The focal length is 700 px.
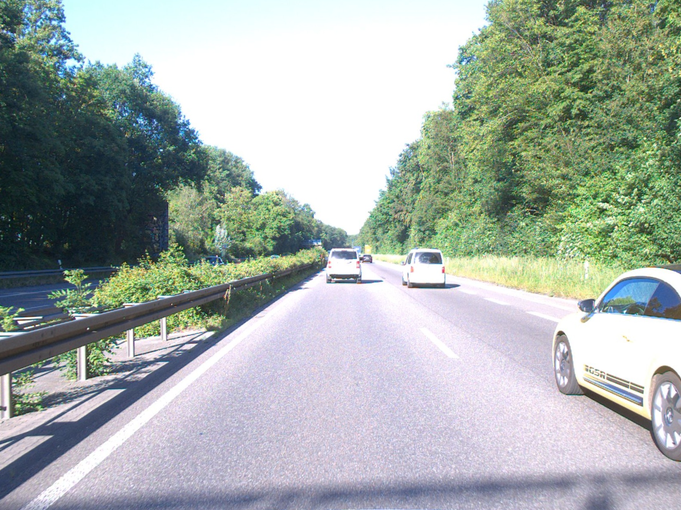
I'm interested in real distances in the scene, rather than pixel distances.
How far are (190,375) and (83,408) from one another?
1841mm

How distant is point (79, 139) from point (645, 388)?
1790 inches

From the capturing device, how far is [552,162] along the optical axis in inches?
1428

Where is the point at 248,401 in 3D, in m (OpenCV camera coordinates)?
(-0.96, 1.46, 7.30)

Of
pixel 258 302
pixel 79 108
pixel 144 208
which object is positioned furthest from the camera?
pixel 144 208

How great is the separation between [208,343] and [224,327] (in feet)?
7.55

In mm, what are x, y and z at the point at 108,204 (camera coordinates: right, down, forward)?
(-16038, -3336, 48700)

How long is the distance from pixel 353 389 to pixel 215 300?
331 inches

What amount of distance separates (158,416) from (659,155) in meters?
22.7

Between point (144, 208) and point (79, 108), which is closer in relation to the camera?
point (79, 108)

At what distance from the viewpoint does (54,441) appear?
5.78 m

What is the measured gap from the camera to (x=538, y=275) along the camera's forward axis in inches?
1241

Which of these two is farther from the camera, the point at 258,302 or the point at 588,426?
the point at 258,302

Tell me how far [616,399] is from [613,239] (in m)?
24.5

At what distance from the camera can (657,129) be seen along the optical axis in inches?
1146

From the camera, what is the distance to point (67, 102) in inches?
1818

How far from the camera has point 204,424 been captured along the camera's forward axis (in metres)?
6.28

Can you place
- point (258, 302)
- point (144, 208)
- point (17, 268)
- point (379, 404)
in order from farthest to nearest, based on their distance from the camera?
1. point (144, 208)
2. point (17, 268)
3. point (258, 302)
4. point (379, 404)

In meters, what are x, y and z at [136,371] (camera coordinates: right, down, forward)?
(-2.66, 1.45, 9.15)

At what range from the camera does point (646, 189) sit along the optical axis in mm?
25786

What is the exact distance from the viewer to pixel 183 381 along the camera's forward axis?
823 centimetres

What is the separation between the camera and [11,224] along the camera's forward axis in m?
41.8

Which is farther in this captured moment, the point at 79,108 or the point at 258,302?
the point at 79,108
